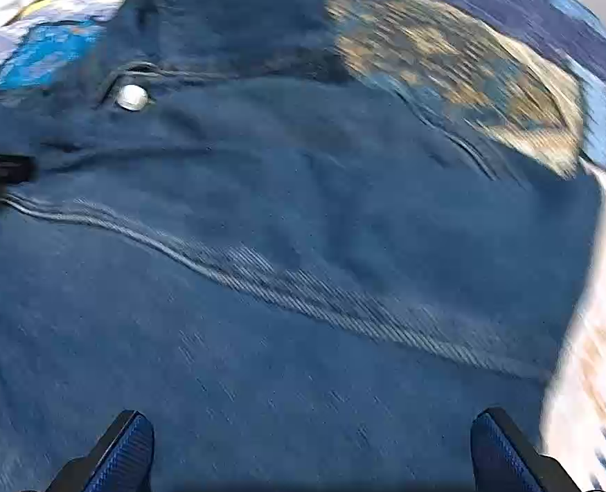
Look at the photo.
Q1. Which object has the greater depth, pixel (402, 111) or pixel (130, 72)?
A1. pixel (130, 72)

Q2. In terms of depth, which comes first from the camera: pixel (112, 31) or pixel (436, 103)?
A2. pixel (436, 103)

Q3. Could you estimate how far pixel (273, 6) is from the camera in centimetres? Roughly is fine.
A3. 21

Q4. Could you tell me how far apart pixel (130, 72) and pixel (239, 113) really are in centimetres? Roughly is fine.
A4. 10

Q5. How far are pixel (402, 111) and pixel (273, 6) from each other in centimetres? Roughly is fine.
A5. 10

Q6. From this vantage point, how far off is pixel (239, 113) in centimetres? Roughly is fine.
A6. 21

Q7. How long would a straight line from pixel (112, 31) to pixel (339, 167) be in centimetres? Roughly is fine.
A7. 22

